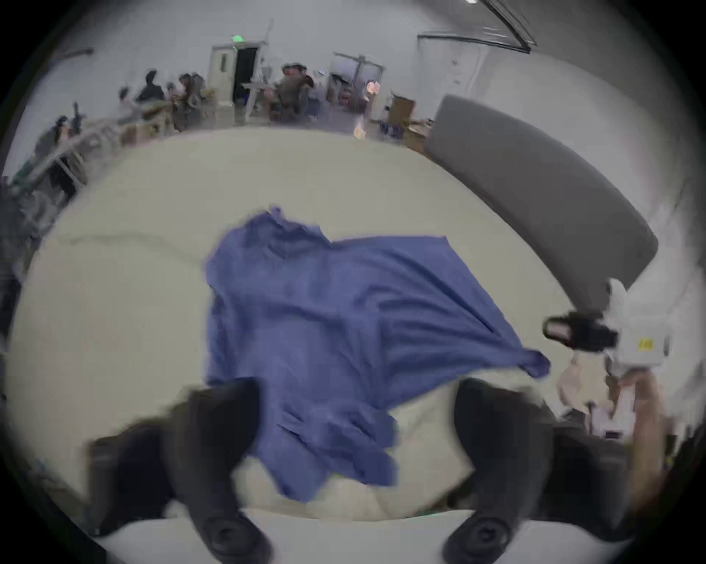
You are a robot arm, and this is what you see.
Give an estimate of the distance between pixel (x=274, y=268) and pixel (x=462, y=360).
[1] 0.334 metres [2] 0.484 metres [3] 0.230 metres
1
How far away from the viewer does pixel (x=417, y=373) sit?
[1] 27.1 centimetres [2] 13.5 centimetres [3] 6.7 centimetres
1
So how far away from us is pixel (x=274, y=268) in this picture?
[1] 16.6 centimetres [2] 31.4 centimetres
2
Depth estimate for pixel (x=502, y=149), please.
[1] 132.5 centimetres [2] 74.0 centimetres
2
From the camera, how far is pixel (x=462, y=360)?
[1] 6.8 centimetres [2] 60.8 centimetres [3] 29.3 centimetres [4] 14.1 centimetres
3
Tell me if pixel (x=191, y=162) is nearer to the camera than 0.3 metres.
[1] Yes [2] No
2
